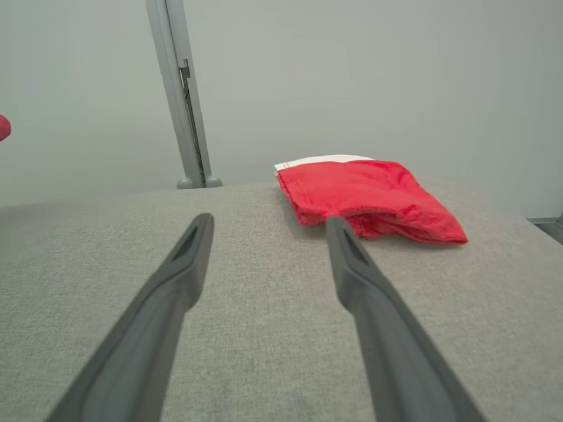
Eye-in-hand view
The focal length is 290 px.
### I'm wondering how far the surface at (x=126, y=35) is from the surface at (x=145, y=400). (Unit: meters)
It comes to 0.638 m.

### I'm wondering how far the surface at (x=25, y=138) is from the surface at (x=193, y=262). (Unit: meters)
It comes to 0.757 m.

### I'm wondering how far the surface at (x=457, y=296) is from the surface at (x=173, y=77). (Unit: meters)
It comes to 0.590 m.

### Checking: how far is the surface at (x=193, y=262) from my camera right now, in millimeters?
Depth: 81 mm.

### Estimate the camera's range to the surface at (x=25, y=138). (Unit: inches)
Roughly 23.2 in from the viewpoint.

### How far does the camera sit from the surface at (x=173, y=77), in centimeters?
Roughly 55.8 cm.

